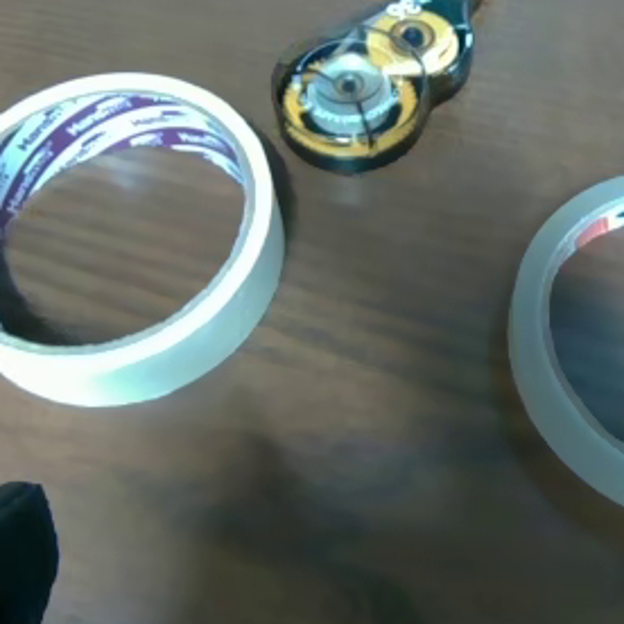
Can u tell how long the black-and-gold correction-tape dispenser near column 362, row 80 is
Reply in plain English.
Maybe 6.8 centimeters.
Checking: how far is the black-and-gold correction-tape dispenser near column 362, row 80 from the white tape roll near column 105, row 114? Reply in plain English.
Around 7.6 centimeters.
